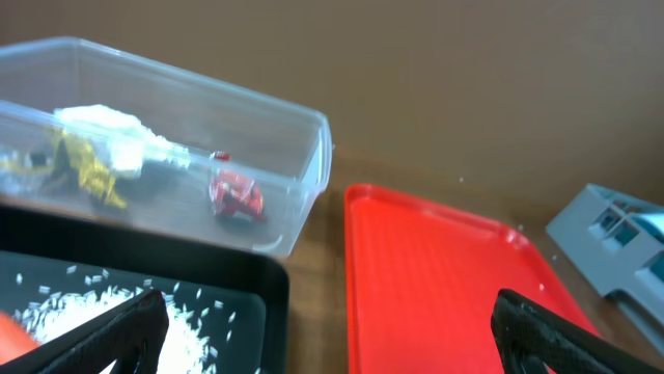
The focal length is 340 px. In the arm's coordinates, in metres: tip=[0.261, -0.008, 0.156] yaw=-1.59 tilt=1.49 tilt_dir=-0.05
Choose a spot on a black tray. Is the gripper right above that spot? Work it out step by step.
Black tray: at (241, 278)
Where the gripper would land: below the picture
Error right in the picture ≈ -0.031 m
Error up in the picture ≈ 0.136 m
Picture right, in the arm's axes = (cos(yaw), sin(yaw)) = (cos(-1.59), sin(-1.59)) = (-0.019, -1.000)
Picture up, in the arm's axes = (-sin(yaw), cos(yaw)) = (1.000, -0.019)
Move = error right × picture right + error up × picture up = -0.031 × (-0.019, -1.000) + 0.136 × (1.000, -0.019) = (0.137, 0.028) m
Target = tip + move = (0.261, -0.008) + (0.137, 0.028) = (0.398, 0.020) m
Length of the move = √(0.137² + 0.028²) = 0.140 m
Lined up (within 0.02 m)? 0.140 ≥ 0.02, so no
